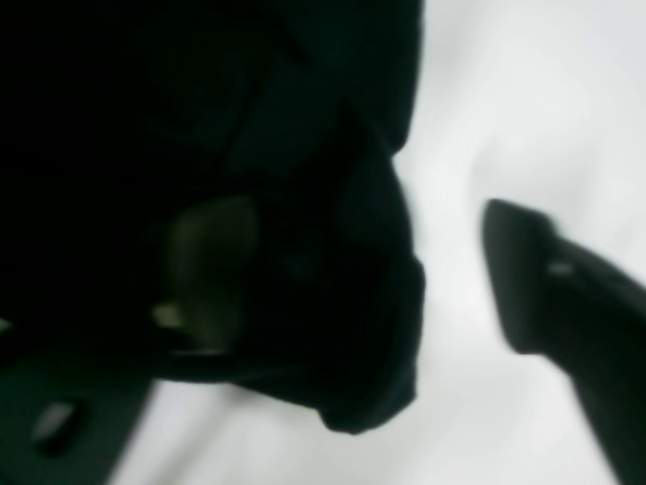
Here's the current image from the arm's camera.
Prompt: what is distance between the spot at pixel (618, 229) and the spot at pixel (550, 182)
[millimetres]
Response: My estimate is 46 mm.

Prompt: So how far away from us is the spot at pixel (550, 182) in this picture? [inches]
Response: The spot at pixel (550, 182) sits about 6.6 in away.

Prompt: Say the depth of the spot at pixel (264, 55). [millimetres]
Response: It's roughly 116 mm from the lens.

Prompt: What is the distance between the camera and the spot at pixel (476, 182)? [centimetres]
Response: 16.8 cm from the camera.

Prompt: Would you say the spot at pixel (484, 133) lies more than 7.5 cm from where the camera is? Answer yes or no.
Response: Yes.

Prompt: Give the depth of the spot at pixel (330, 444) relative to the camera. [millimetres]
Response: Approximately 170 mm.

